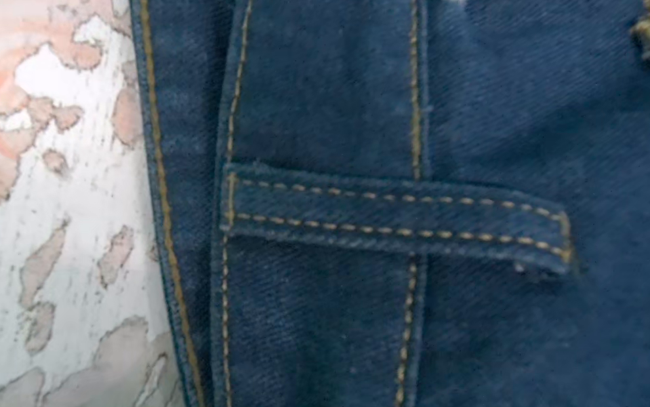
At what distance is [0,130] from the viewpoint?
0.090m

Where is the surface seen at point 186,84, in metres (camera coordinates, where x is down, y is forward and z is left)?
(-0.025, 0.103, 0.032)

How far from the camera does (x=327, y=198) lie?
100 millimetres

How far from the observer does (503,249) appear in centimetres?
9.9

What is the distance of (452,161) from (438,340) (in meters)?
0.035

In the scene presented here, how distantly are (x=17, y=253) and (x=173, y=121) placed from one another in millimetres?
43

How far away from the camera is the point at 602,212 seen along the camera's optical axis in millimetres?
108

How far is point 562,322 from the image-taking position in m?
0.100

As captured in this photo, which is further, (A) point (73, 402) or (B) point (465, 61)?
(B) point (465, 61)

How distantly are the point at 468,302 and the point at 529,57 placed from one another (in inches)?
2.12

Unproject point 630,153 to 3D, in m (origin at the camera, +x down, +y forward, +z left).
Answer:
(-0.008, 0.113, -0.062)

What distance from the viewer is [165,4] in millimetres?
106

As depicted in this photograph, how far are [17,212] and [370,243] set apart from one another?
7.6cm

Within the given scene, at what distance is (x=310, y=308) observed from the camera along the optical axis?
97mm

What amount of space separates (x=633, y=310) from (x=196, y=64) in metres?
0.104

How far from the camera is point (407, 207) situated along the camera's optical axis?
0.100 meters

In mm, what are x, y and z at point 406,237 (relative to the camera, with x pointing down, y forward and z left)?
(7, 99, -16)

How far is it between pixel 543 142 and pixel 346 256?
0.158ft

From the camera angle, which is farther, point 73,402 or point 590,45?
point 590,45

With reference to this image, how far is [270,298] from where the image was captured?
0.097 metres
